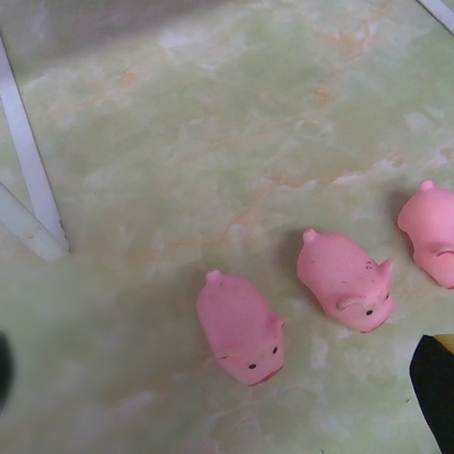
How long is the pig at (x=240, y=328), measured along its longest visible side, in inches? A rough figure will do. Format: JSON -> {"estimate_in": 2}
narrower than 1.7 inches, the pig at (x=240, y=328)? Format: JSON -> {"estimate": true}
